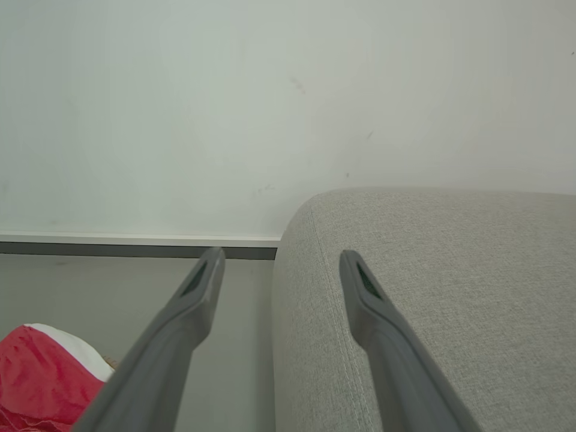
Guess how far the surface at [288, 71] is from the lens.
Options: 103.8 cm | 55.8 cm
55.8 cm
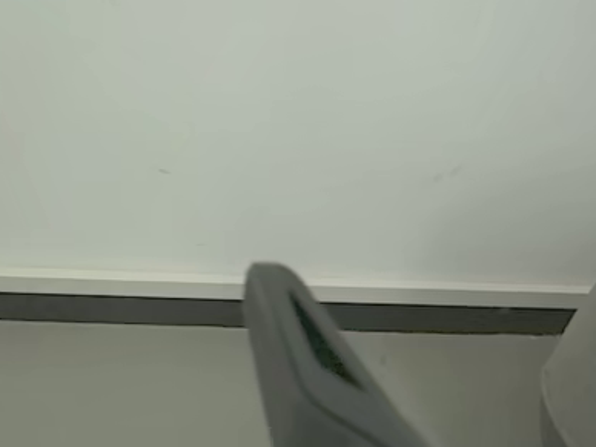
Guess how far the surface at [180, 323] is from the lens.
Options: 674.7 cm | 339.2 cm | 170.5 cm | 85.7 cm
85.7 cm
